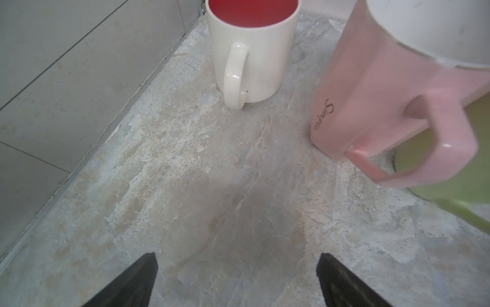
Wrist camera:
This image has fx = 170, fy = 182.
To be in line with the mug located at (237,36), the fingertips should slide 3 mm right.
The mug located at (237,36) appears at a camera distance of 137 mm.
Aligning the fingers with the mug located at (237,36), as seen in the wrist camera, takes a vertical move of 111 mm up.
